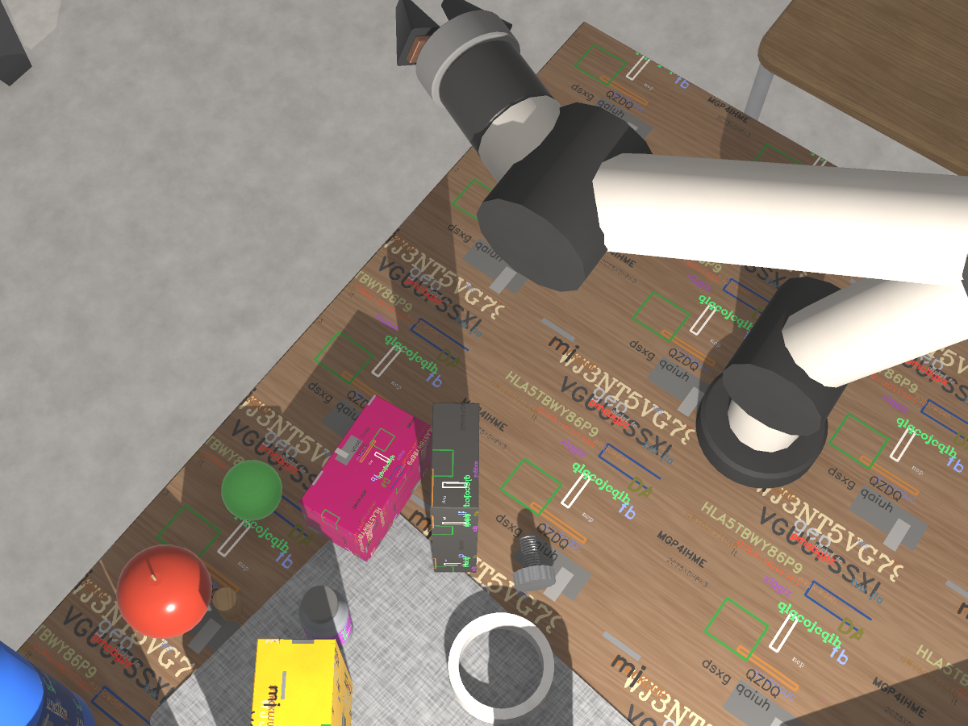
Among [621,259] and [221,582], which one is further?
[621,259]

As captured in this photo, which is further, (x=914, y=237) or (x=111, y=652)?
(x=111, y=652)

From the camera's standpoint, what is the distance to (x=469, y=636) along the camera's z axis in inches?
44.33

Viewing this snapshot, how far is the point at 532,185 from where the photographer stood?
876 mm

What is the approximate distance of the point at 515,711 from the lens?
1.098 m

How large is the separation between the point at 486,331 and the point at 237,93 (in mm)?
1465

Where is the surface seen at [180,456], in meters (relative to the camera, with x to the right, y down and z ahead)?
(-0.537, 0.165, 2.218)

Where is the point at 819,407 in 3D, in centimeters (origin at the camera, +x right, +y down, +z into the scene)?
(27.9, 3.7, 104.2)

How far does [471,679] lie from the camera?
44.62 inches

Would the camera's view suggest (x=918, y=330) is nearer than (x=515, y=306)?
Yes

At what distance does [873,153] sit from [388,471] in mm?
1714

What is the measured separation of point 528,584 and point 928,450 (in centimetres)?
42.5

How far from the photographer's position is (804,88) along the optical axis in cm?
204.1

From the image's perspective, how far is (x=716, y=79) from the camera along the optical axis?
2598 millimetres

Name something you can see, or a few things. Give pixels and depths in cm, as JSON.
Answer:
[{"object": "bolt", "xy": [532, 569], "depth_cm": 114.3}, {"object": "cylinder", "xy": [227, 604], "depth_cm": 112.4}]

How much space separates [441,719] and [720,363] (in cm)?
45.2

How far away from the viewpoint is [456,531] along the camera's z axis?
1065 millimetres

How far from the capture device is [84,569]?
2126 millimetres
